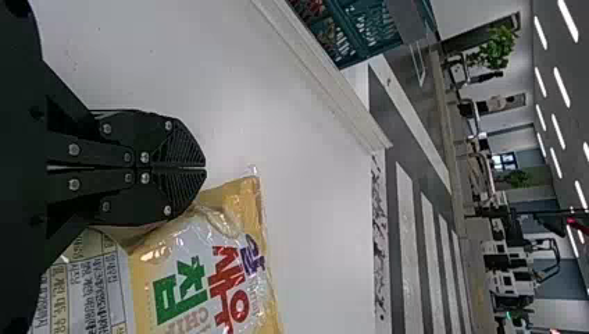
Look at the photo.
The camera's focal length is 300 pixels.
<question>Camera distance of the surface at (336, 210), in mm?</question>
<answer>415 mm</answer>
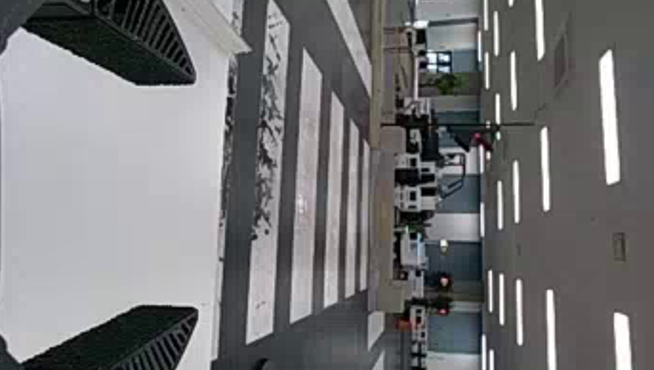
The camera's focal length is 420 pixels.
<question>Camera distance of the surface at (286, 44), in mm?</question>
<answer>3118 mm</answer>
